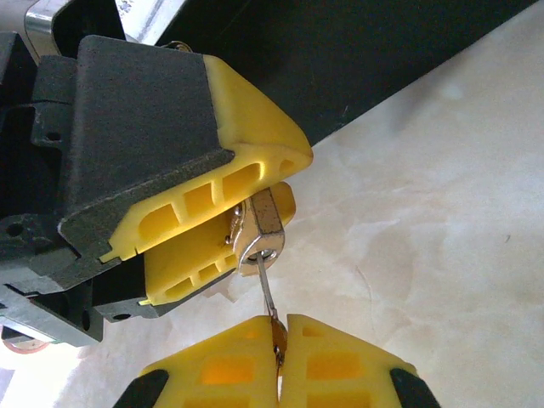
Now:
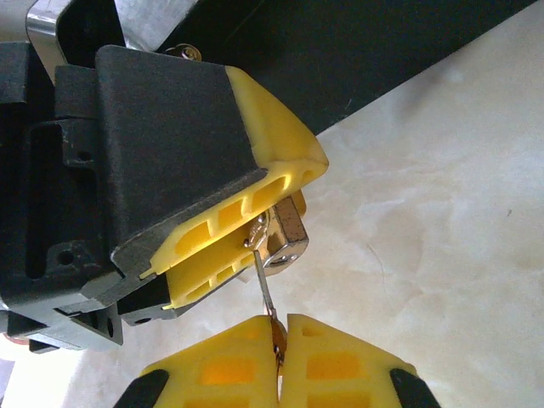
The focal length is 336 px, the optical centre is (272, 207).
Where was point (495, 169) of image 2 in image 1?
[494, 190]
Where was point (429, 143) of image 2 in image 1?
[425, 161]
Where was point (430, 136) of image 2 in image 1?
[426, 153]
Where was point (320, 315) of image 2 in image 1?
hidden
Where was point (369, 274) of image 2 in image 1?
[356, 300]
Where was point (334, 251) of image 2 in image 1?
[323, 272]
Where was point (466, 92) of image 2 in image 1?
[464, 107]
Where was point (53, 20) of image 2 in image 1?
moved
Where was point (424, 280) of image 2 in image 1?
[413, 310]
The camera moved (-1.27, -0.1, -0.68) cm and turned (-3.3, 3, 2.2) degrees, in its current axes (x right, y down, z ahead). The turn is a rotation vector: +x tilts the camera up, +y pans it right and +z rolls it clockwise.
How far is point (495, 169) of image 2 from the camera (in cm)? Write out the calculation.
Same point in image 1: (494, 190)
Lens distortion: small
With the camera's turn undone = (494, 190) rotated by (3.3, -3, -2.2) degrees = (469, 163)
Disparity in x = 469 - 495 = -26 px
Pixels from centre = 469 - 272 = 197 px
Depth = (focal length * move right - pixels from centre * move ahead) / disparity = (336 * (-1.27) - 197 * (-0.68)) / (-26) = (-426.72 - (-133.96)) / (-26) = -292.76 / (-26) = 11.3 cm
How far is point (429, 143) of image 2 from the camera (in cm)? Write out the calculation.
Same point in image 1: (425, 161)
Lens distortion: small
With the camera's turn undone = (425, 161) rotated by (3.3, -3, -2.2) degrees = (403, 137)
Disparity in x = 403 - 429 = -26 px
Pixels from centre = 403 - 272 = 131 px
Depth = (focal length * move right - pixels from centre * move ahead) / disparity = (336 * (-1.27) - 131 * (-0.68)) / (-26) = (-426.72 - (-89.08)) / (-26) = -337.64 / (-26) = 13.0 cm
